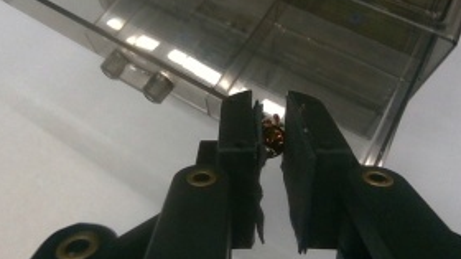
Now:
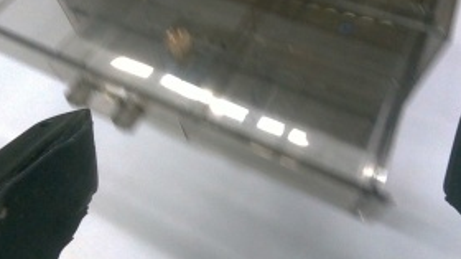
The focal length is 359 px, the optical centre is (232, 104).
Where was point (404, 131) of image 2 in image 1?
[405, 124]
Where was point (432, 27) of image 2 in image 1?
[442, 31]
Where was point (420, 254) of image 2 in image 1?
hidden
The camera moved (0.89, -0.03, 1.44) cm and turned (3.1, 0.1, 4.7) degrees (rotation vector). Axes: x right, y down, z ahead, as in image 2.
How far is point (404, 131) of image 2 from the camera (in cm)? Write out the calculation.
Match in image 1: (405, 124)
Lens distortion: small
With the camera's turn undone = (405, 124) rotated by (-3.1, -0.1, -4.7) degrees = (407, 129)
Parallax in x = 407 - 404 = 3 px, too small to triangulate
Depth by eye ~ 22.7 cm
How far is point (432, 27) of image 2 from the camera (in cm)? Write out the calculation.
Match in image 1: (442, 31)
Lens distortion: small
With the camera's turn undone = (442, 31) rotated by (-3.1, -0.1, -4.7) degrees = (433, 34)
Parallax in y = 34 - 27 = 7 px, too small to triangulate
Depth by eye ~ 13.2 cm
